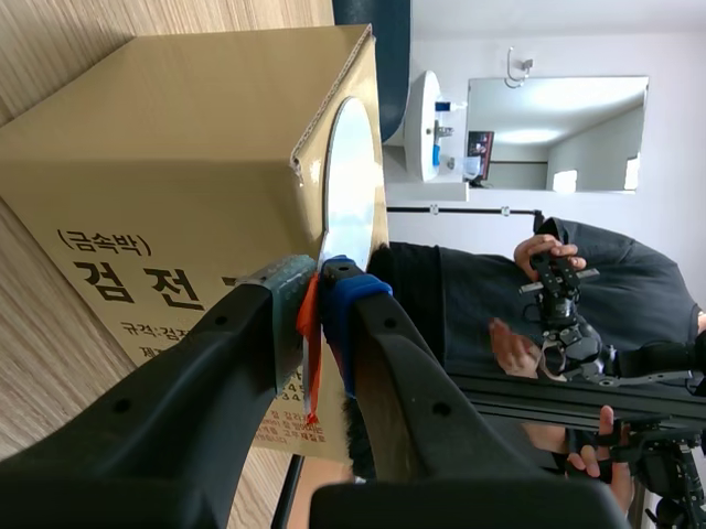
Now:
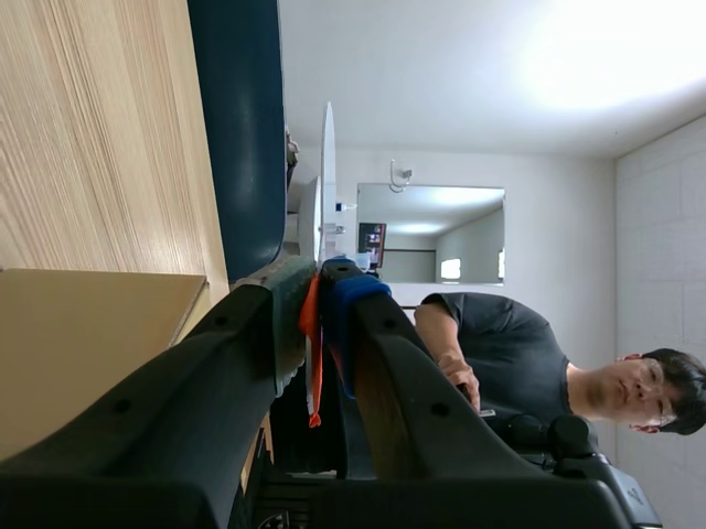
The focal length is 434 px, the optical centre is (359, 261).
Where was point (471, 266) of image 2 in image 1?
[591, 177]
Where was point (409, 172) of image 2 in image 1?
[530, 62]
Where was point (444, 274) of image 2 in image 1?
[556, 188]
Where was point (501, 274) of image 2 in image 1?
[630, 185]
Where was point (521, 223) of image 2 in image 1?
[663, 124]
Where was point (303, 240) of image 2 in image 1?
[409, 144]
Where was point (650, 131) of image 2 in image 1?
out of view
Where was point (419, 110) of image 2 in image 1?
out of view
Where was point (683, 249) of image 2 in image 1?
out of view
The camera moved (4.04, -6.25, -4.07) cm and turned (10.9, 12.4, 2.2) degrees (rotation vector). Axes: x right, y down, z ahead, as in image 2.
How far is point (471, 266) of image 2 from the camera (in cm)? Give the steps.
Same point in image 1: (591, 177)
Lens distortion: small
Without the rotation = (591, 177) rotated by (-10.9, -12.4, -2.2) degrees = (477, 258)
Shift in y = 258 - 266 = -8 px, too small to triangulate
Estimated depth: about 282.0 cm
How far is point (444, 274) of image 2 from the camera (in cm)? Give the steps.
Same point in image 1: (556, 188)
Lens distortion: small
Without the rotation = (556, 188) rotated by (-10.9, -12.4, -2.2) degrees = (448, 268)
Shift in y = 268 - 274 = -6 px, too small to triangulate
Estimated depth: about 291.7 cm
